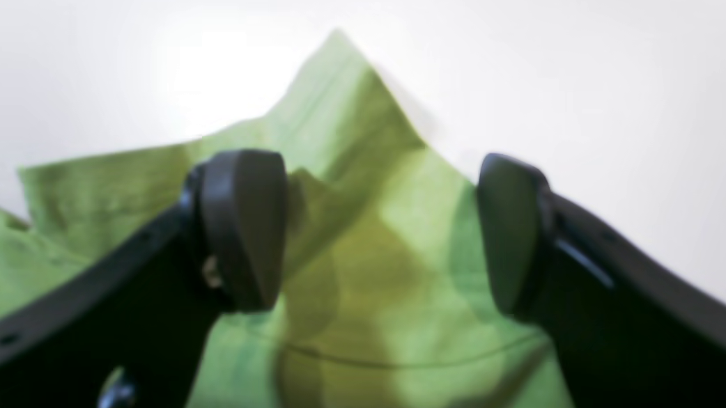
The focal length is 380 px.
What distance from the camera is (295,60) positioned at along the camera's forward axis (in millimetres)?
132

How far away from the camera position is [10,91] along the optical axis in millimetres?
159

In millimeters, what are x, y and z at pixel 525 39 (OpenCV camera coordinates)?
(50, -51, 115)

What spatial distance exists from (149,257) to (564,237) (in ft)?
0.250

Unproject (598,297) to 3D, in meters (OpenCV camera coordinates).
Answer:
(0.041, 0.016, 0.063)

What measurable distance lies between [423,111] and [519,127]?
0.029m

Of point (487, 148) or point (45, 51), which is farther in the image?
point (45, 51)

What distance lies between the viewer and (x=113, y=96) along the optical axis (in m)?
0.147

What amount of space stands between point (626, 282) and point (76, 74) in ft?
0.619

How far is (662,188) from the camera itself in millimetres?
101

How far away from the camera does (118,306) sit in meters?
0.062

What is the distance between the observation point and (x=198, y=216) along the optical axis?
3.03 inches

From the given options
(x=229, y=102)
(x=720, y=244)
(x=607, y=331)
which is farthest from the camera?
(x=229, y=102)

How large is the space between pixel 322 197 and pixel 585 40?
0.299 feet

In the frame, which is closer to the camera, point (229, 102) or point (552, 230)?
point (552, 230)

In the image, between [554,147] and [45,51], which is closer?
[554,147]

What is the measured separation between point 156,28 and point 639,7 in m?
0.163

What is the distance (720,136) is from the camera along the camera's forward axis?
10.0 centimetres

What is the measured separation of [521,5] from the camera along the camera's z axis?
117mm

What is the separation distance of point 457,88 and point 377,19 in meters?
0.036

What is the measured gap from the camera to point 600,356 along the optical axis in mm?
64

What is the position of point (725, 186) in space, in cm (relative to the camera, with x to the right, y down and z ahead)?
(9.9, -0.5, 9.8)

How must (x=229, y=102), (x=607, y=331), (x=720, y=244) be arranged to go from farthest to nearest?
(x=229, y=102)
(x=720, y=244)
(x=607, y=331)
